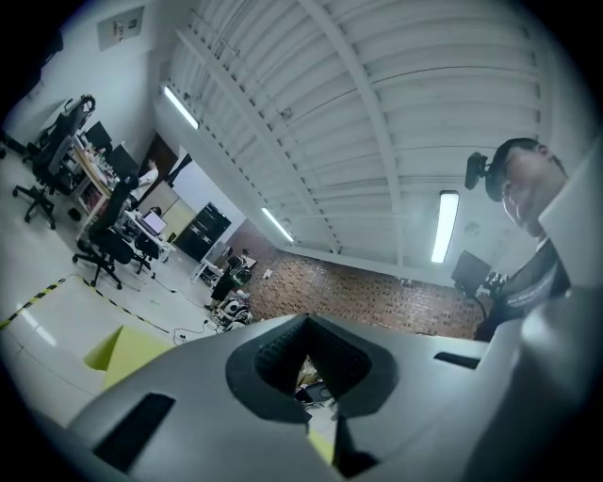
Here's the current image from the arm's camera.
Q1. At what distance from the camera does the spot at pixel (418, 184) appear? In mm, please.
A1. 1411 mm

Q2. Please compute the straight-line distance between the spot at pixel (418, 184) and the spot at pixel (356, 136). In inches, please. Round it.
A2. 37 in

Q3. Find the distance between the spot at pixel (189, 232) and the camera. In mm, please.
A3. 6490 mm

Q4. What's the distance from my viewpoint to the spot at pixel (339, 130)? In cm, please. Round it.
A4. 142 cm

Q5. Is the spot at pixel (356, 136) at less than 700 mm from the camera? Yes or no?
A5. no

